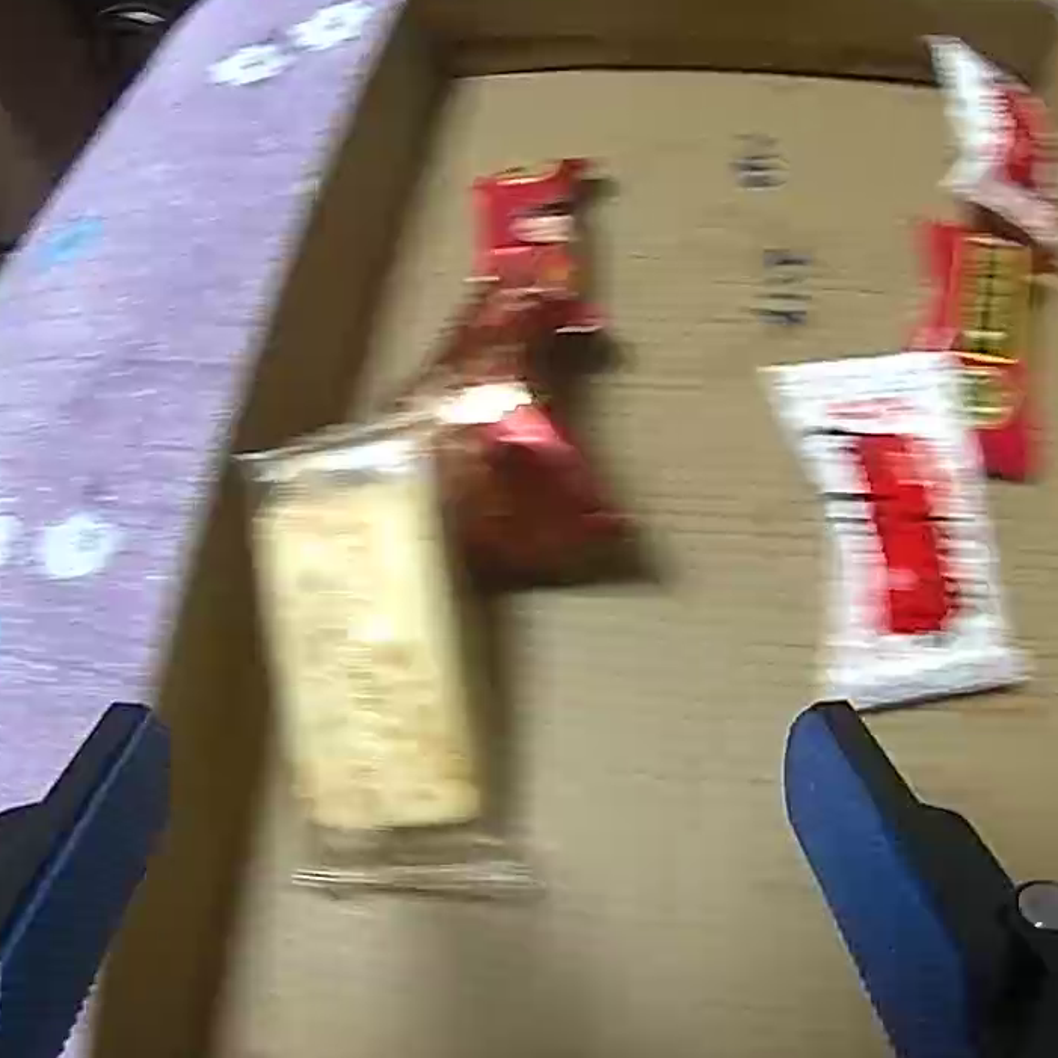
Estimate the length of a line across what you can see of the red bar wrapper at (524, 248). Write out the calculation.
Physical span ≈ 2.5 cm
Edges: (474, 253), (579, 244)
Span in the image = √((579 − 474)² + (253 − 244)²) = 105 px
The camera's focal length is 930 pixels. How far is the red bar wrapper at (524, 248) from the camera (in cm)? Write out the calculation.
Depth = focal length × physical span / span in the image = 930 × 2.5 / 105 = 22.1 cm
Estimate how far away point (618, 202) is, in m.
0.236
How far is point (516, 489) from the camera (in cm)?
17.2
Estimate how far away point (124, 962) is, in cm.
14.2
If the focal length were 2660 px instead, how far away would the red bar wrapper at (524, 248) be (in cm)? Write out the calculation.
Depth = focal length × physical span / span in the image = 2660 × 2.5 / 105 = 63.3 cm
